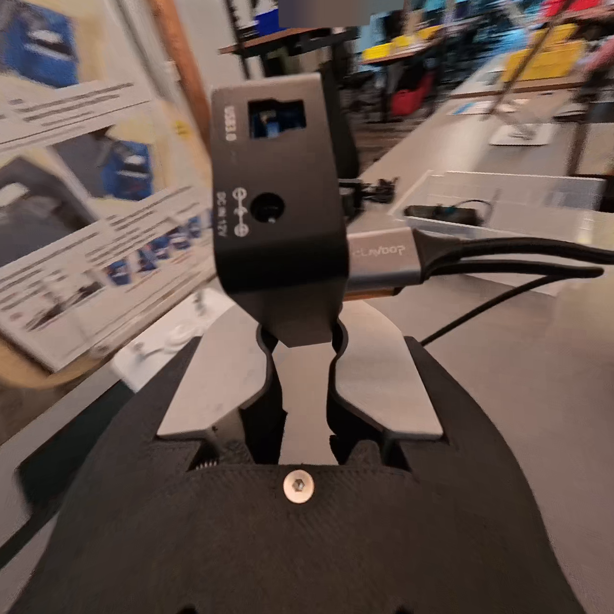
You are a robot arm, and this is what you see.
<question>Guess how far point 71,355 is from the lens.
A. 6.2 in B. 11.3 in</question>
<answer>B.</answer>
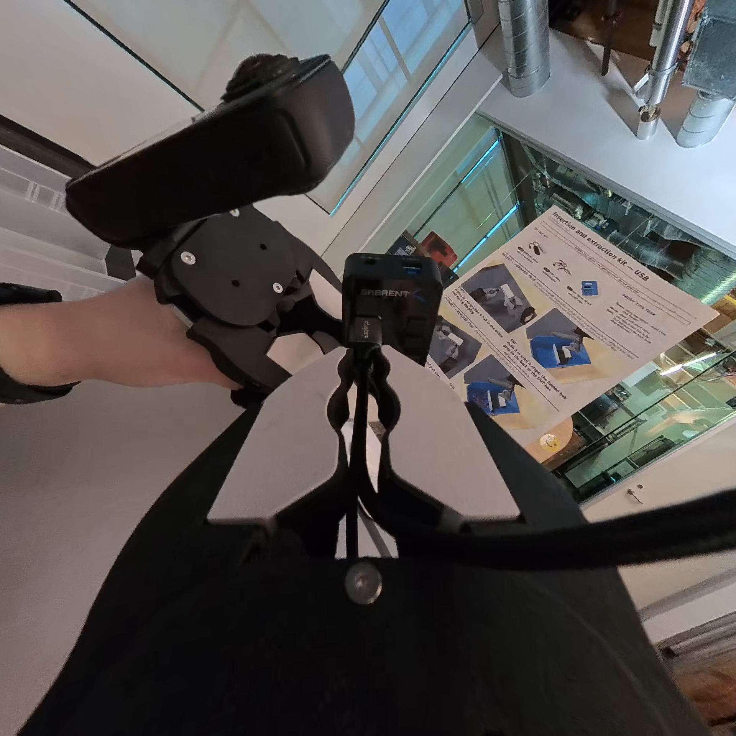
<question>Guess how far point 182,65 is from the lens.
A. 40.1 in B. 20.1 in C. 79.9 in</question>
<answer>C.</answer>
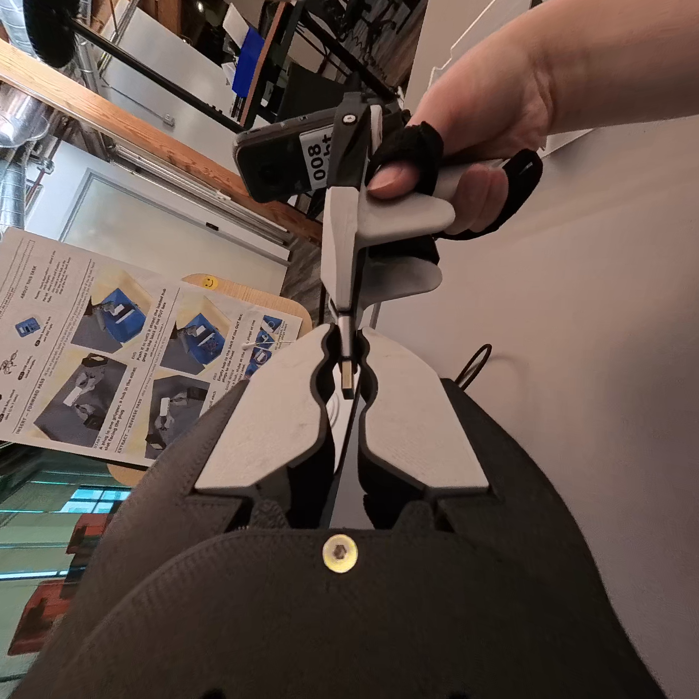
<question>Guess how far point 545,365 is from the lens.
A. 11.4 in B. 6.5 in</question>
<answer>A.</answer>
